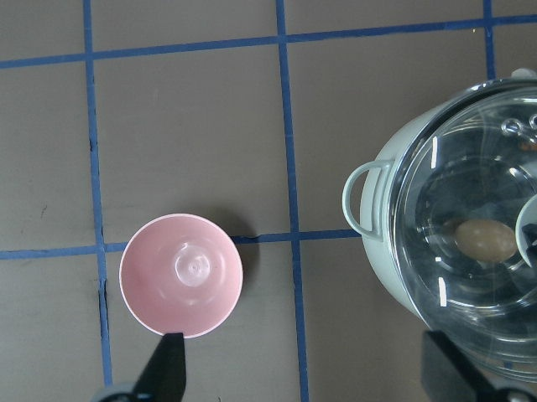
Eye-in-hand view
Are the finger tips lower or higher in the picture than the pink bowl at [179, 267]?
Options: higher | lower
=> lower
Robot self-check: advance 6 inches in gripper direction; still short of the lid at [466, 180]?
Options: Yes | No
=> Yes
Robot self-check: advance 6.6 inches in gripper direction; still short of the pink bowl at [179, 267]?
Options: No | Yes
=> Yes
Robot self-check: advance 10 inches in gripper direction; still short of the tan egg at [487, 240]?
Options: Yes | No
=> No
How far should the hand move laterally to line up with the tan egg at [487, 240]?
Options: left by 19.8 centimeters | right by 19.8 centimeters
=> right by 19.8 centimeters
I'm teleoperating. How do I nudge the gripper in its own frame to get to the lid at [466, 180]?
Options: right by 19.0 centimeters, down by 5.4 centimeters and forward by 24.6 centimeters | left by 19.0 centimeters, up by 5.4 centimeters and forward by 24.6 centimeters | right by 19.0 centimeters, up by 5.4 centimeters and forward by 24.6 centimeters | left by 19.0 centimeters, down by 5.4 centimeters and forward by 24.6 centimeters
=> right by 19.0 centimeters, up by 5.4 centimeters and forward by 24.6 centimeters
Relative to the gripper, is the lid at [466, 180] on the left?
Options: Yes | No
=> No
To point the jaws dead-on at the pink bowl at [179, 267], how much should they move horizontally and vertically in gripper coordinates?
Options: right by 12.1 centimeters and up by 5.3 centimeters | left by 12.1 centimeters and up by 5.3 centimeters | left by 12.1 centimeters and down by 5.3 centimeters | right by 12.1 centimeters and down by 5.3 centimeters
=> left by 12.1 centimeters and down by 5.3 centimeters
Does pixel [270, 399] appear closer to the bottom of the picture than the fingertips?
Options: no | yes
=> yes
